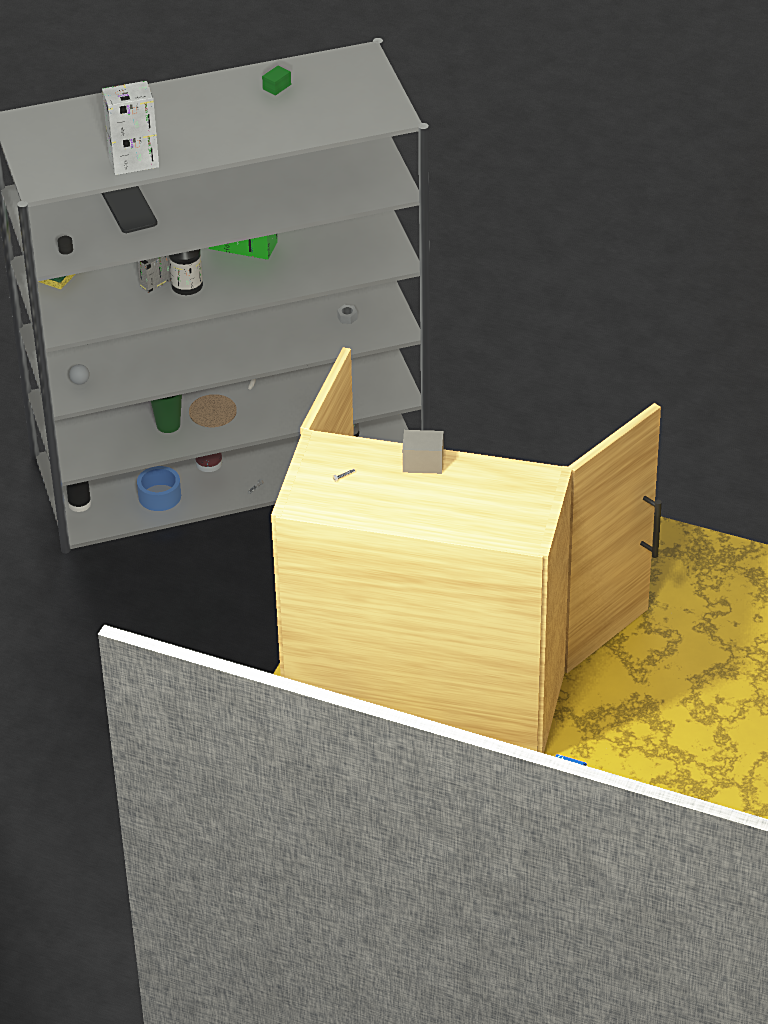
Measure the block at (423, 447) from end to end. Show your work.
Physical size ≈ 6.6 cm
Edges: (423, 430), (423, 472)
Size in the image = 472 - 430 = 42 px
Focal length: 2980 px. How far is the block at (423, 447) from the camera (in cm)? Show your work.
Depth = focal length * physical size / size in the image = 2980 * 6.6 / 42 = 468.3 cm
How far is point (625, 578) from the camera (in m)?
5.02
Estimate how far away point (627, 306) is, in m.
7.06
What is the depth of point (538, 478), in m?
4.70
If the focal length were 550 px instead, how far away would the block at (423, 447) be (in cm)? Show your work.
Depth = focal length * physical size / size in the image = 550 * 6.6 / 42 = 86.4 cm
